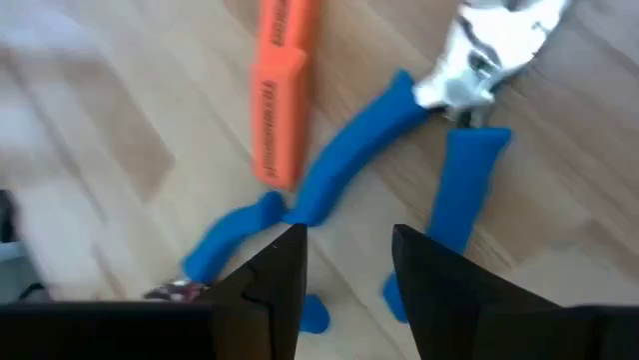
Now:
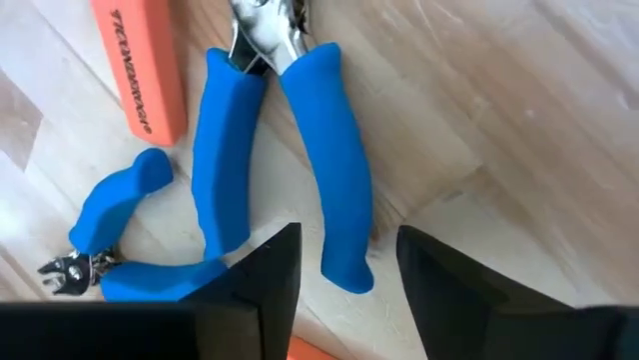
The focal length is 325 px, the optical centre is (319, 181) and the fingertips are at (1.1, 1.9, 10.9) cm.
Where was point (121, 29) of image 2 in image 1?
[269, 95]
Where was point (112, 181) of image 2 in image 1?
[234, 216]
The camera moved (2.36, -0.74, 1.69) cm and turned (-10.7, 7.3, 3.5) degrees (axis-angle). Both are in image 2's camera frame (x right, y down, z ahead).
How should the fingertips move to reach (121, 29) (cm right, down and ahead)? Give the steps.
Match in image 1: (269, 95)
Lens distortion: small
Without the rotation = (269, 95) rotated by (10.7, -7.3, -3.5) degrees = (212, 27)
Parallax in x = 212 - 121 = 91 px
Pixels from centre = 212 - 319 = -107 px
Depth = (focal length * move right - pixels from centre * move ahead) / parallax = (325 * 2.36 - (-107) * 1.69) / 91 = (767 - (-180.83)) / 91 = 947.83 / 91 = 10.4 cm
Right of the camera = (x - centre x) * depth / focal length = (121 - 319) * 10.4 / 325 = -6.3 cm
Down from the camera = (y - centre y) * depth / focal length = (29 - 181) * 10.4 / 325 = -4.9 cm
From the fingertips = (right, down, depth) - fingertips = (-6.3, -4.9, 10.4) - (1.1, 1.9, 10.9) = (-7.4, -6.8, -0.5) cm
Between the fingers? no
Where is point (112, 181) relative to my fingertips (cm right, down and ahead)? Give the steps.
Match in image 1: (234, 216)
Lens distortion: small
Without the rotation = (234, 216) rotated by (10.7, -7.3, -3.5) degrees = (189, 162)
Parallax in x = 189 - 112 = 77 px
Pixels from centre = 189 - 319 = -130 px
Depth = (focal length * move right - pixels from centre * move ahead) / parallax = (325 * 2.36 - (-130) * 1.69) / 77 = (767 - (-219.7)) / 77 = 986.7 / 77 = 12.8 cm
Right of the camera = (x - centre x) * depth / focal length = (112 - 319) * 12.8 / 325 = -8.2 cm
Down from the camera = (y - centre y) * depth / focal length = (181 - 181) * 12.8 / 325 = 0.0 cm
From the fingertips = (right, down, depth) - fingertips = (-8.2, 0.0, 12.8) - (1.1, 1.9, 10.9) = (-9.3, -1.9, 1.9) cm
Between the fingers? no
